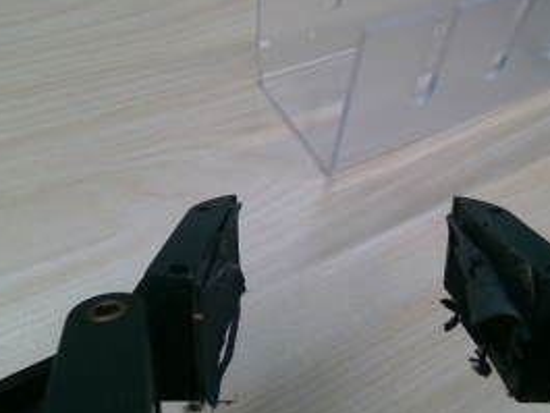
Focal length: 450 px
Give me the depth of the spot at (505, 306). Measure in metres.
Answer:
0.075
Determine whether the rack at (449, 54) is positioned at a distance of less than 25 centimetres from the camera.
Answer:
Yes
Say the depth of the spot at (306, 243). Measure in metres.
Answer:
0.167
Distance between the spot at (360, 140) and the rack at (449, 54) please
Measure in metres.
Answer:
0.044
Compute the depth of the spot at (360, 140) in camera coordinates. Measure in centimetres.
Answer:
17.2
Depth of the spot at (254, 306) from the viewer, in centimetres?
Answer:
15.2
